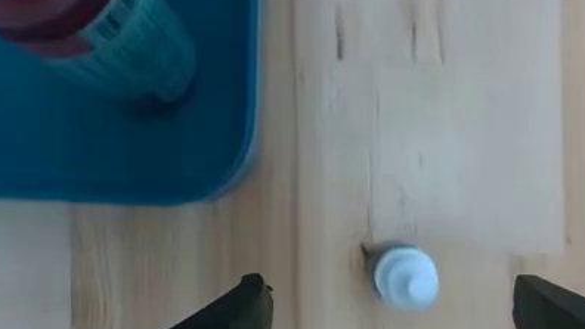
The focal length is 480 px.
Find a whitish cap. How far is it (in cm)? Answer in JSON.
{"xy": [402, 275], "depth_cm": 13.1}
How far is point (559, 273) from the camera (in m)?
0.175
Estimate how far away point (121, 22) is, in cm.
10.5
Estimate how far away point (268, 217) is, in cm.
16.9
